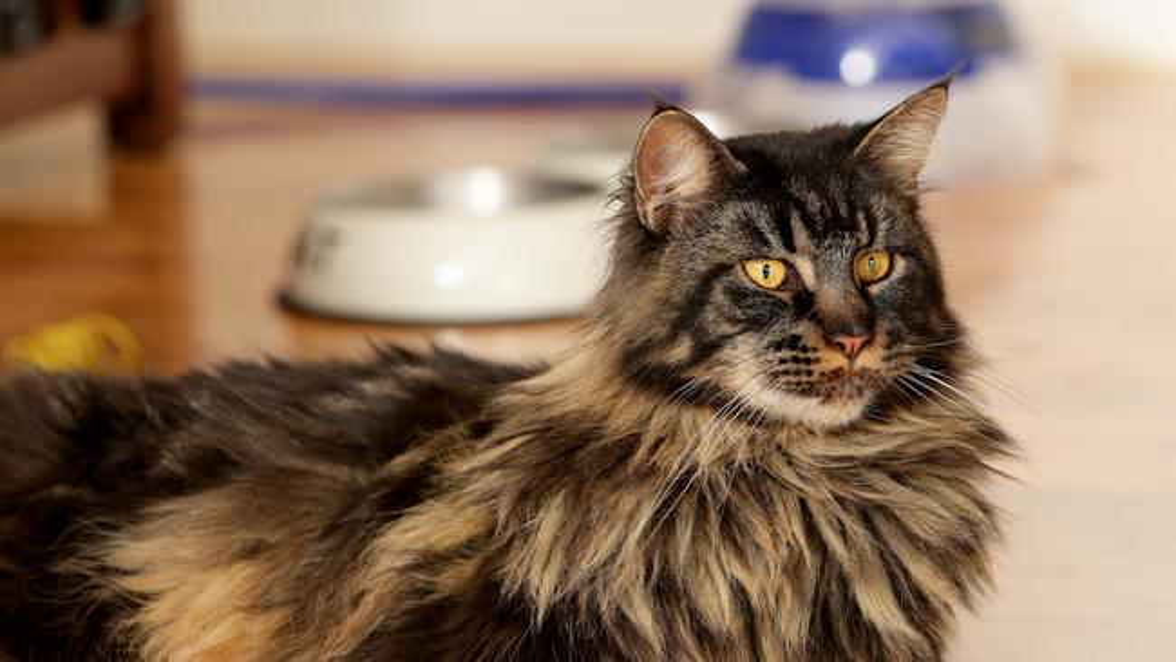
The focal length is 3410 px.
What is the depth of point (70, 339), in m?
1.727
